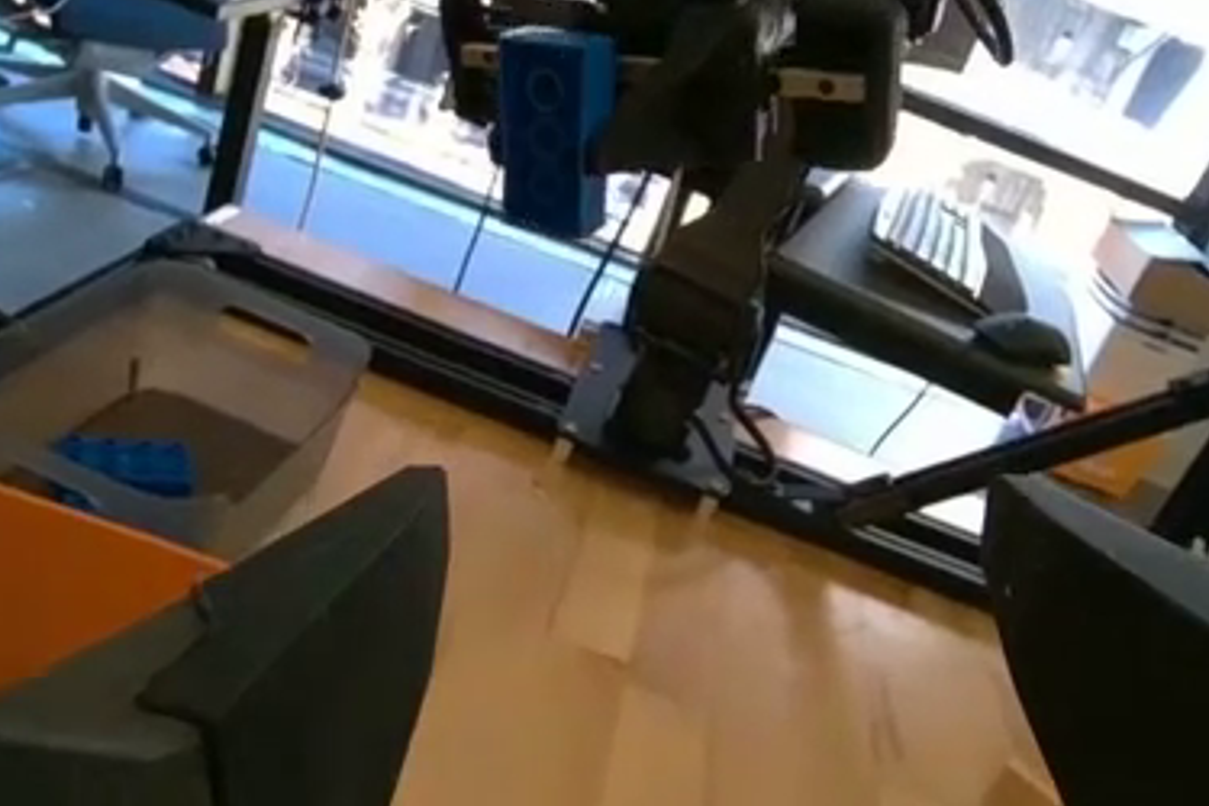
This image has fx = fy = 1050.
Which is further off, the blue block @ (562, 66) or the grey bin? The grey bin.
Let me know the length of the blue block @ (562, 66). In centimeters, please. ~7.1 cm.
